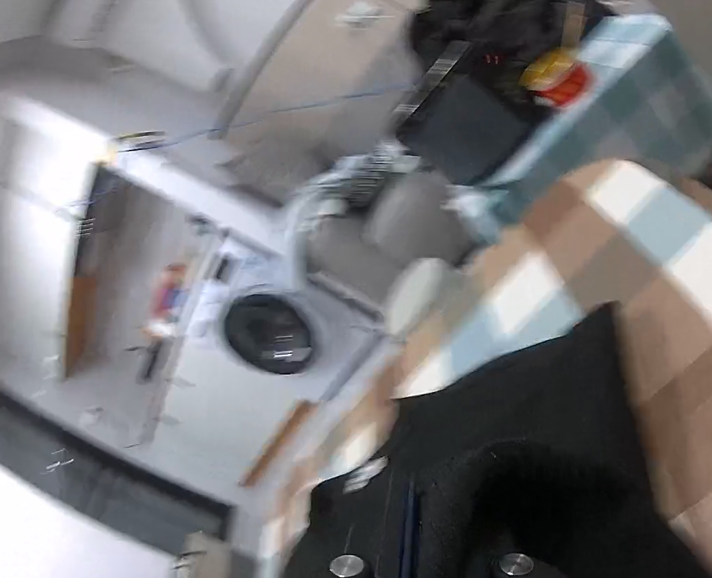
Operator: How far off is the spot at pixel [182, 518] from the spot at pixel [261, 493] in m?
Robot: Around 0.72 m, point to point.
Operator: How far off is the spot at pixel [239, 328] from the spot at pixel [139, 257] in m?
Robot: Around 1.24 m, point to point.
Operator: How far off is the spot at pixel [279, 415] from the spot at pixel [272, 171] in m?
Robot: Around 1.51 m, point to point.
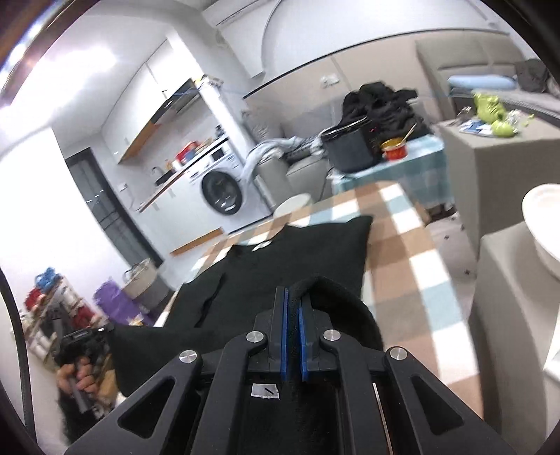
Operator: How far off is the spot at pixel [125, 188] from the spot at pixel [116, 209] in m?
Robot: Around 0.38 m, point to point.
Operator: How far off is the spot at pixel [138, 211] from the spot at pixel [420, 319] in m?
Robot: Around 3.59 m, point to point.
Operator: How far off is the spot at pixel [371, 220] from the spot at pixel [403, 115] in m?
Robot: Around 1.15 m, point to point.
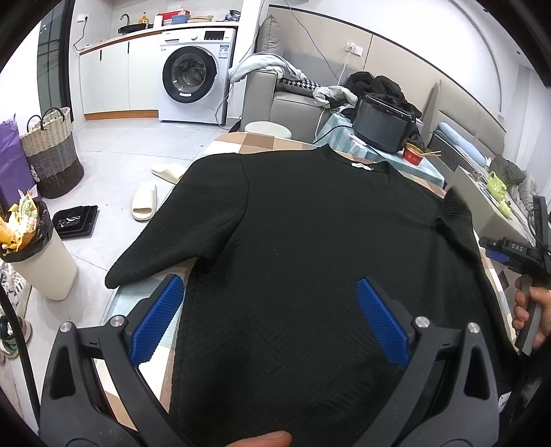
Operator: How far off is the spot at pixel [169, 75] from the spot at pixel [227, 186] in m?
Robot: Around 1.79 m, point to point.
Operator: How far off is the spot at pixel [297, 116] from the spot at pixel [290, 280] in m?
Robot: Around 1.45 m, point to point.
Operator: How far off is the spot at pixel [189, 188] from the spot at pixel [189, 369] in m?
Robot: Around 0.24 m, point to point.
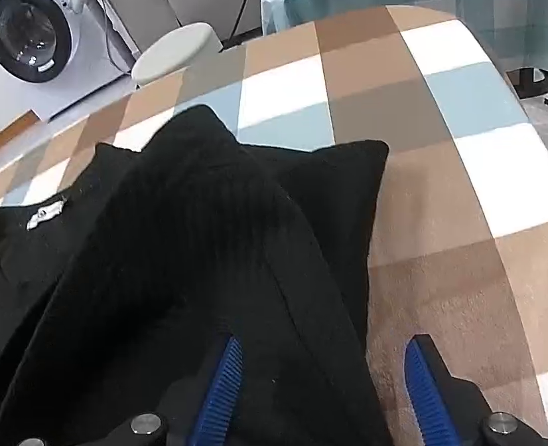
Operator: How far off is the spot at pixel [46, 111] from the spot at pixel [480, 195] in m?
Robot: Around 2.25 m, point to point.
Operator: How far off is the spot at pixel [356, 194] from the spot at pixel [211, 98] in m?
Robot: Around 0.20 m, point to point.
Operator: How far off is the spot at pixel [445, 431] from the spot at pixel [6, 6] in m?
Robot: Around 2.12 m, point to point.
